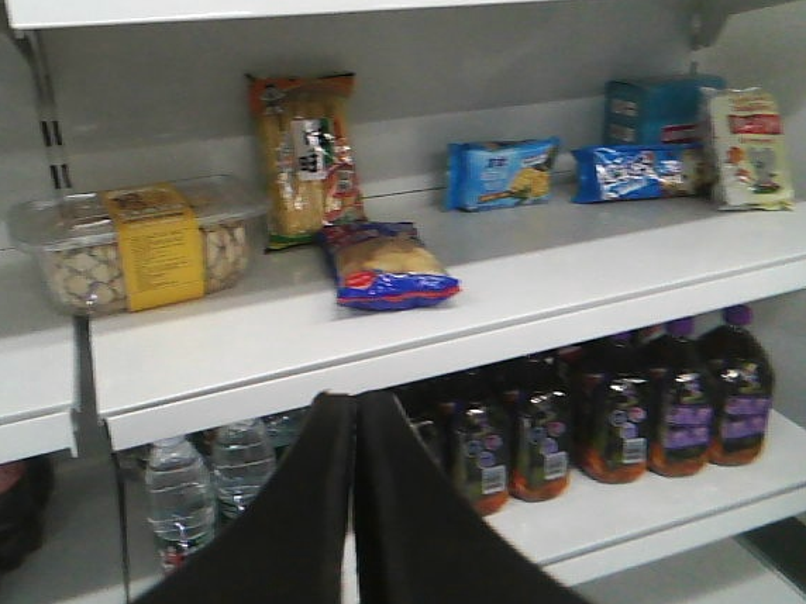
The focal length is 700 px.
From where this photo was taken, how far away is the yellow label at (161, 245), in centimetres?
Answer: 65.7cm
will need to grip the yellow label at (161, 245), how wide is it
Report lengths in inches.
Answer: 2.9in
